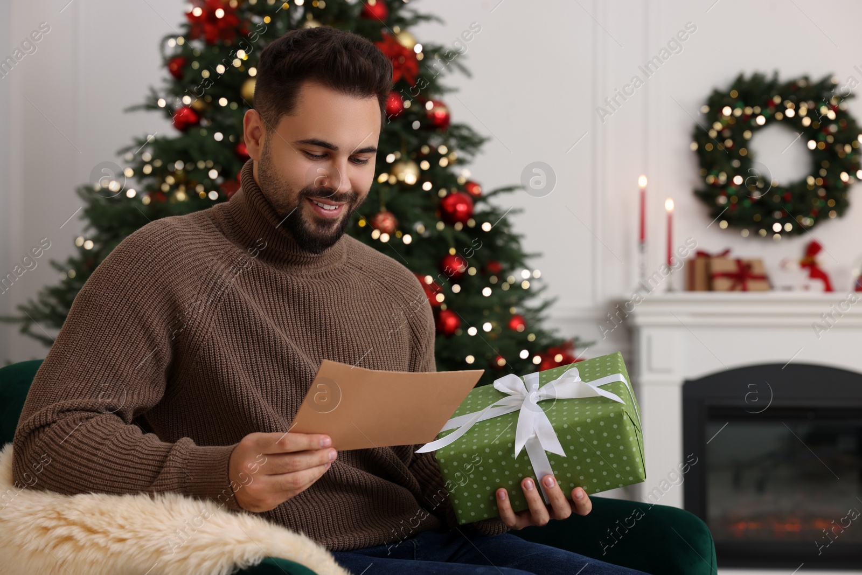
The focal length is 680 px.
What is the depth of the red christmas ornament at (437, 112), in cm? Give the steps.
Edges: (436, 99), (436, 127)
Real size ≈ 9.1 cm
Size in pixels = 127 − 99 = 28 px
Distance from the camera = focal length × real size / size in pixels = 680 × 9.1 / 28 = 221.0 cm
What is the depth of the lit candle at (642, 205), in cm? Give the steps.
Edges: (642, 174), (642, 245)
Real size ≈ 30.2 cm
Size in pixels = 245 − 174 = 71 px
Distance from the camera = focal length × real size / size in pixels = 680 × 30.2 / 71 = 289.2 cm
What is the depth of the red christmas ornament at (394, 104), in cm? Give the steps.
Edges: (394, 91), (394, 118)
Real size ≈ 8.2 cm
Size in pixels = 118 − 91 = 27 px
Distance from the camera = focal length × real size / size in pixels = 680 × 8.2 / 27 = 206.5 cm
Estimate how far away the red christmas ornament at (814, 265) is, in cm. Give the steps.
Edges: (813, 239), (826, 292)
Real size ≈ 23.5 cm
Size in pixels = √((826 − 813)² + (292 − 239)²) = 55 px
Distance from the camera = focal length × real size / size in pixels = 680 × 23.5 / 55 = 290.5 cm
